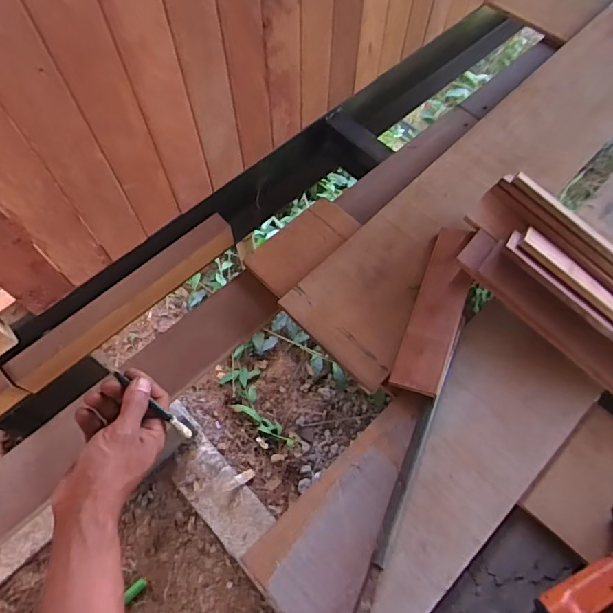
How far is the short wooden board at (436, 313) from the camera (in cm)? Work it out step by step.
Edges: (465, 230), (411, 391)
True size: about 24.7 cm
Size in pixels = sqrt((465 - 411)^2 + (391 - 230)^2) = 170 px
Focal length: about 470 px
Depth = focal length * true size / size in pixels = 470 * 24.7 / 170 = 68.3 cm
